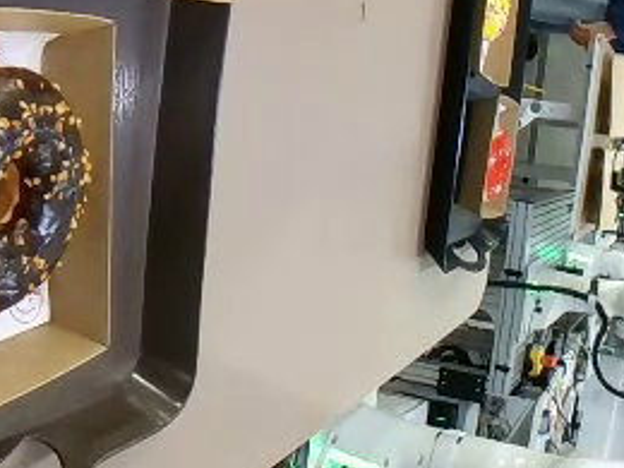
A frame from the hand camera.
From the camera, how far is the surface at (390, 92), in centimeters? about 75.3 cm
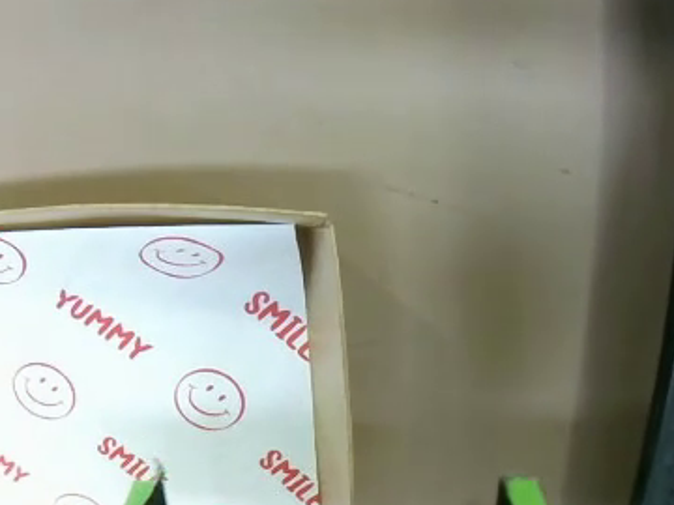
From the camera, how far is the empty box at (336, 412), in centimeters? about 16.4 cm
